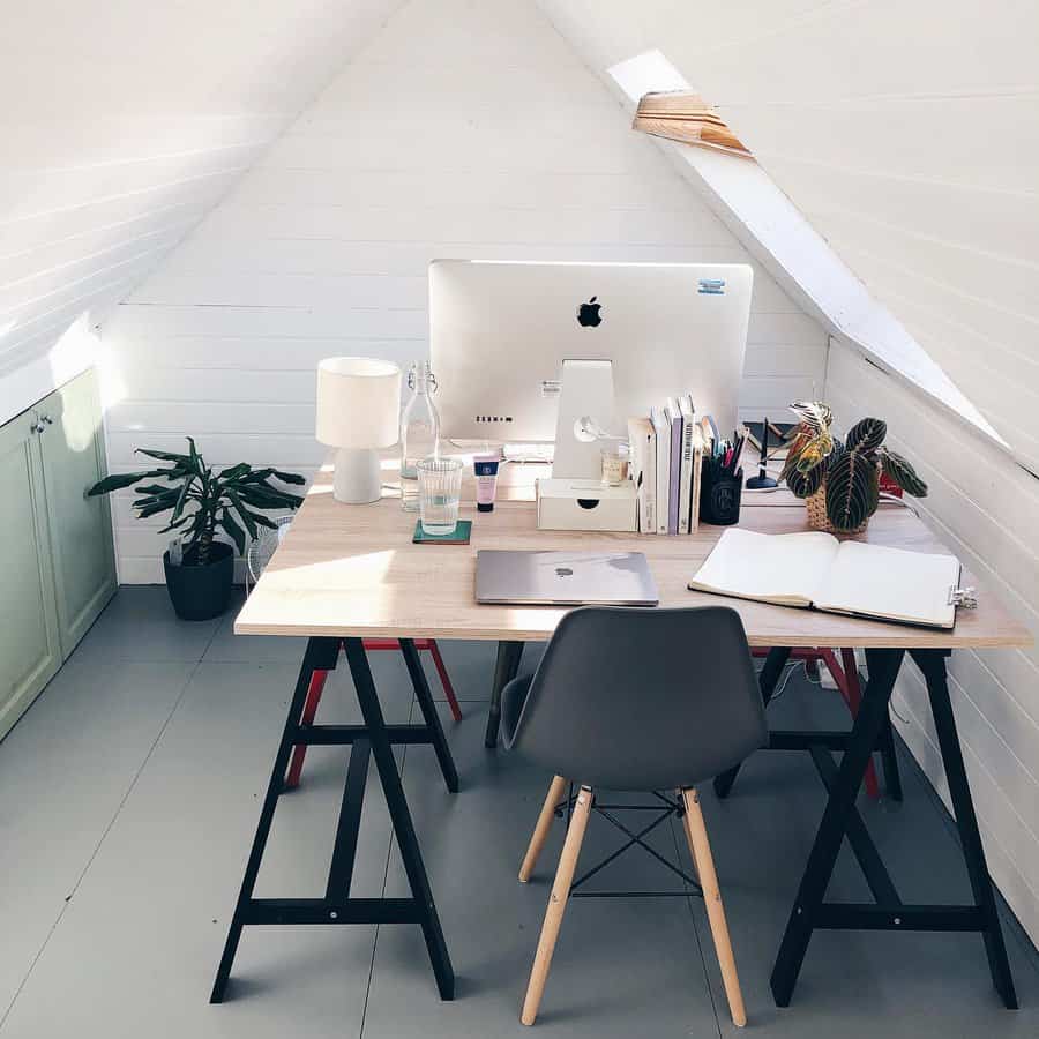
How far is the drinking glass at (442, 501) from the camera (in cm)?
257.2
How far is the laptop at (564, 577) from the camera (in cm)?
235.2
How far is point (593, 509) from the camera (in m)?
2.65
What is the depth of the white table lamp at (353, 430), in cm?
268.0
